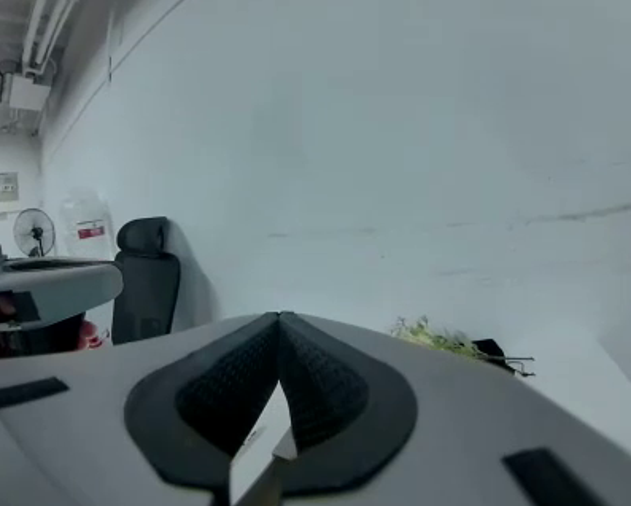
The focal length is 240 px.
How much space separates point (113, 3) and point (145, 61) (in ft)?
4.72

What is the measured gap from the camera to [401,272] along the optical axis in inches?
23.54

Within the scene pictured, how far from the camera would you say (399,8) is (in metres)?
0.41

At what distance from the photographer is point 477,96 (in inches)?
16.53

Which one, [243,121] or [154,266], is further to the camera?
[154,266]

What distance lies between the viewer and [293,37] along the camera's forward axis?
53.7 centimetres

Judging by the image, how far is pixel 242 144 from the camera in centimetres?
70.6

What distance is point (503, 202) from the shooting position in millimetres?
464

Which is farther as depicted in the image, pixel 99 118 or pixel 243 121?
pixel 99 118

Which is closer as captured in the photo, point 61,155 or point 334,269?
point 334,269

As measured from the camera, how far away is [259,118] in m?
0.66

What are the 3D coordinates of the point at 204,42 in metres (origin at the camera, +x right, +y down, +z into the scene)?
(-0.442, -0.852, 0.670)

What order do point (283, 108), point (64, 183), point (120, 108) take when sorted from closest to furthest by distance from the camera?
point (283, 108), point (120, 108), point (64, 183)

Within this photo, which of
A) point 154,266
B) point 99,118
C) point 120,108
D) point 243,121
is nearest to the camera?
point 243,121

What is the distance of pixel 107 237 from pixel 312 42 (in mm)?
1768

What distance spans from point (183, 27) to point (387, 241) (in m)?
1.27

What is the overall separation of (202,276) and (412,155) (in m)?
0.87

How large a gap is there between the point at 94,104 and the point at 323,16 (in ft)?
7.04

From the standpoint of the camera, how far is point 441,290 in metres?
0.57

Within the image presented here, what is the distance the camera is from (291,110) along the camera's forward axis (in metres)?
0.61

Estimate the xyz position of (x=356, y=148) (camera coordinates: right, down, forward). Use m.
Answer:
(0.110, -0.257, 0.566)

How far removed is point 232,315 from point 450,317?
2.374 ft

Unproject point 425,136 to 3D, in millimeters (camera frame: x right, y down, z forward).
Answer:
(262, -256, 494)
